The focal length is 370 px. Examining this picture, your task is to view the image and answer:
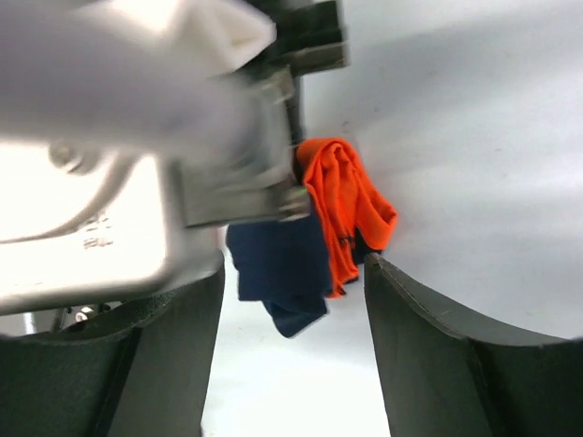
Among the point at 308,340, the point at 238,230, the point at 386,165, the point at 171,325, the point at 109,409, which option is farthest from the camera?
the point at 308,340

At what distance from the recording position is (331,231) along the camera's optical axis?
21.9 cm

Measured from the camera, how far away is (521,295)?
0.20 metres

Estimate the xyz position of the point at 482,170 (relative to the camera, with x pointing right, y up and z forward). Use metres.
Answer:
(0.109, 0.028, 0.207)

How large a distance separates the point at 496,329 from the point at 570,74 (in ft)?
0.61

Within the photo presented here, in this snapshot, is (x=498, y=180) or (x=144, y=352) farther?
(x=498, y=180)

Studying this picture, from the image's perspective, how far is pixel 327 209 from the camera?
22.0 cm

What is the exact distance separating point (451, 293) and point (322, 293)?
0.277 ft

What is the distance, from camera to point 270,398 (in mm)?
260

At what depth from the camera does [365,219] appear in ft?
0.73

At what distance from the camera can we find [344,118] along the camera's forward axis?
0.23 m

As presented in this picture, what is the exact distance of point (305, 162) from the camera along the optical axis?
0.728 ft

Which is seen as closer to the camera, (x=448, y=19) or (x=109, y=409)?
(x=109, y=409)

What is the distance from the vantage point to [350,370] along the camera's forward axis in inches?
9.44

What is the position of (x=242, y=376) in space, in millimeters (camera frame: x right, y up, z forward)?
(-35, -115, 267)

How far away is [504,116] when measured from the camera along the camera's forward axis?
201mm

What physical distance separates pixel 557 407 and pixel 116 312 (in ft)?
0.29

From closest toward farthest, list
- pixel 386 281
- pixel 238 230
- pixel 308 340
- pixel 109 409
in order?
pixel 109 409, pixel 386 281, pixel 238 230, pixel 308 340

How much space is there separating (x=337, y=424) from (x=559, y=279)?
6.44 inches

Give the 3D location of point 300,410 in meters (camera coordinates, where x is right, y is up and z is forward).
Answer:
(0.007, -0.133, 0.253)

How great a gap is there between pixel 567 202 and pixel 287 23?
18.3cm

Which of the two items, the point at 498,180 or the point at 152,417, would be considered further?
the point at 498,180

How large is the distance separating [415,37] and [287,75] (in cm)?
14.9
